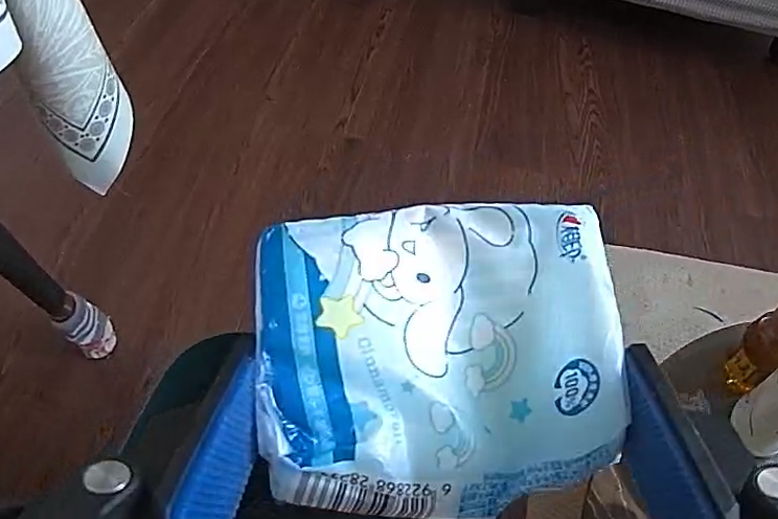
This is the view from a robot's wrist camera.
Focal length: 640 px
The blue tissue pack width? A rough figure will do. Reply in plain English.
From the image, the width of the blue tissue pack is estimated at 0.07 m.
